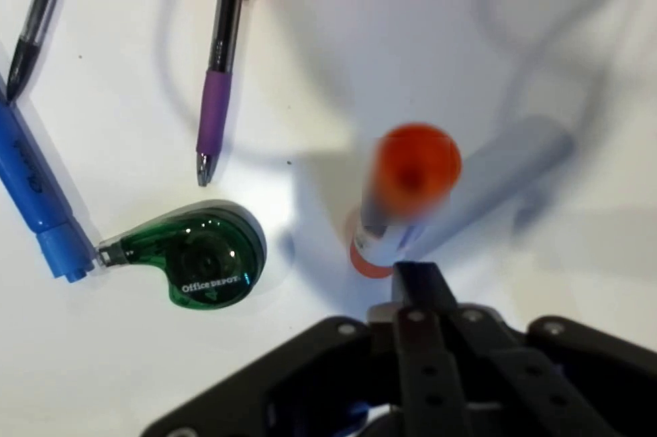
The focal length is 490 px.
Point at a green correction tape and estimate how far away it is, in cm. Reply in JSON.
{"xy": [213, 258], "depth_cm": 24.2}
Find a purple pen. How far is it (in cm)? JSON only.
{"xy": [215, 111], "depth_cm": 23.9}
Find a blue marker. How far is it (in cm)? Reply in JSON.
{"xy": [5, 151], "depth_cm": 23.4}
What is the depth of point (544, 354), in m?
0.114
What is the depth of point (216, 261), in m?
0.242
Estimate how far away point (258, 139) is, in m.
0.253
